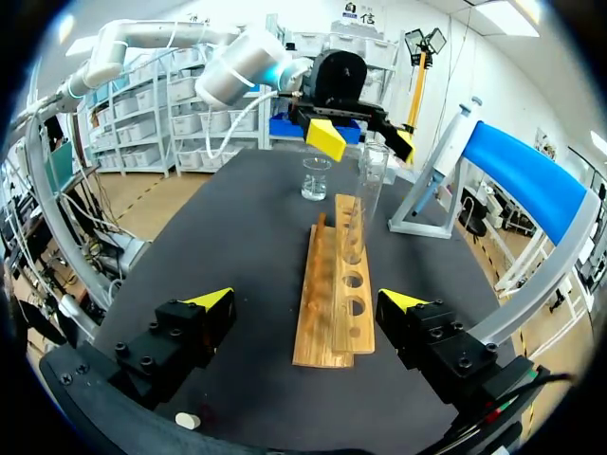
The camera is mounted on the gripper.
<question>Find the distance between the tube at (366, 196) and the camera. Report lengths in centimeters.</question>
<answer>About 16cm from the camera.</answer>
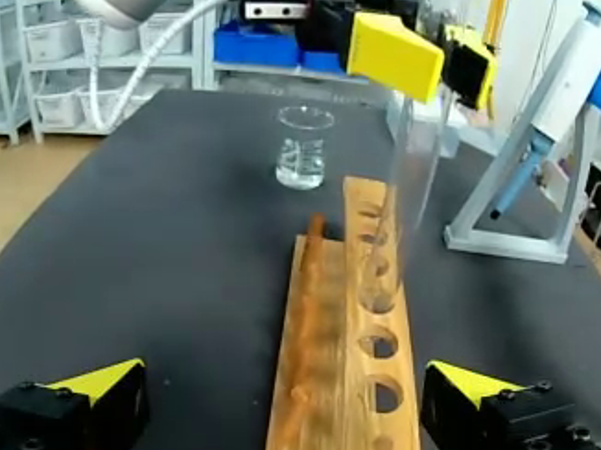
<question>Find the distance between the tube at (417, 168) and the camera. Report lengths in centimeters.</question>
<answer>About 16cm from the camera.</answer>
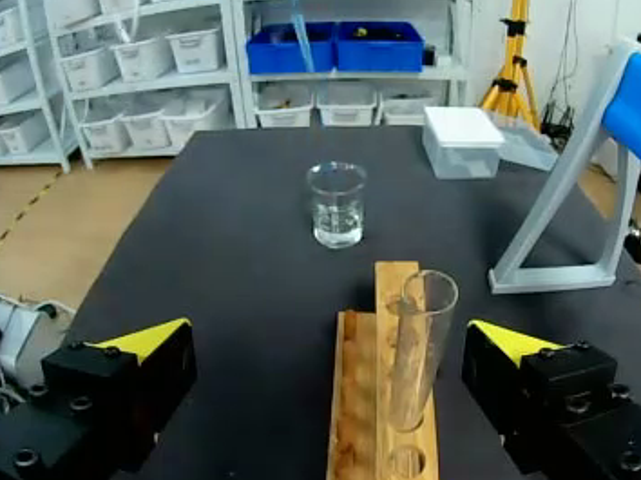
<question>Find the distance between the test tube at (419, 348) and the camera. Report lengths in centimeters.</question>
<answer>About 15cm from the camera.</answer>
